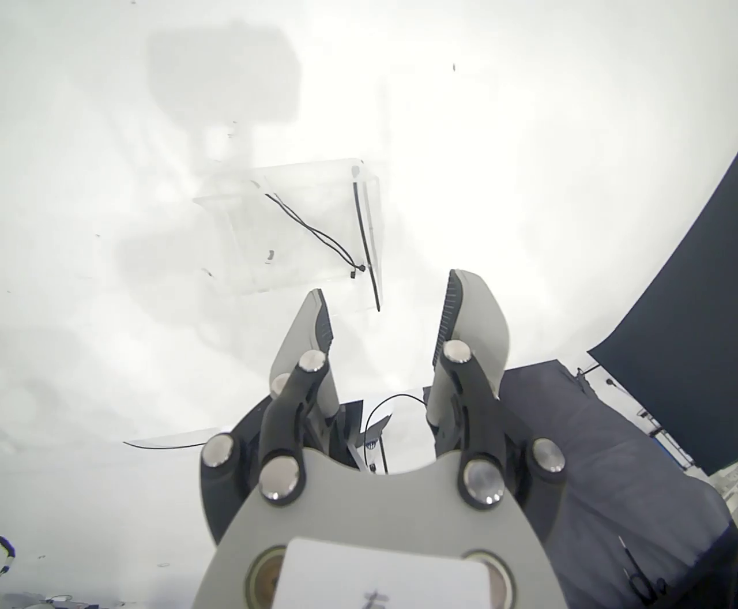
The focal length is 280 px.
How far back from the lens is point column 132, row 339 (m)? 0.191
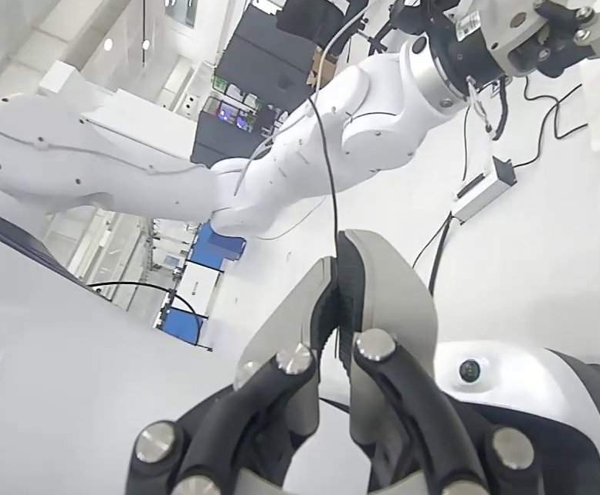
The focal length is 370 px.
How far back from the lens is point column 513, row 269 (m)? 1.126
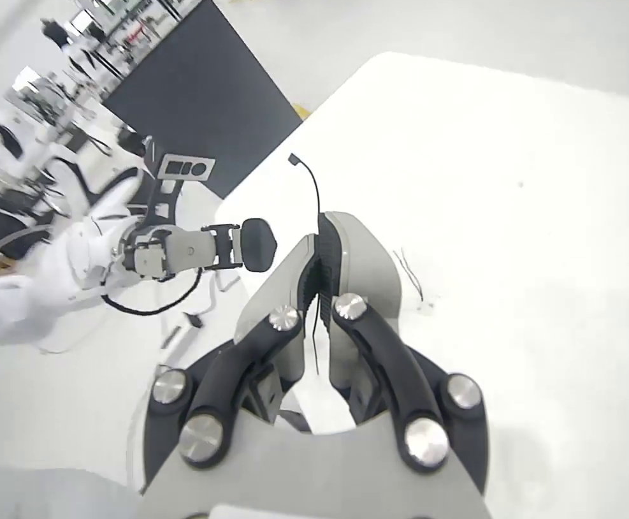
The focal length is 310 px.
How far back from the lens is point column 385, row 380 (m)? 0.072
